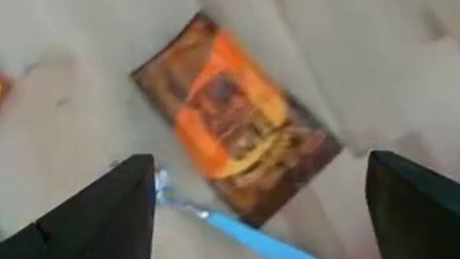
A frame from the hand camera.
Operator: Would a ruler show the small brown sachet as wider than 10 cm?
Robot: no
Operator: How long do you think the small brown sachet is (cm)?
Robot: Maybe 11.9 cm.
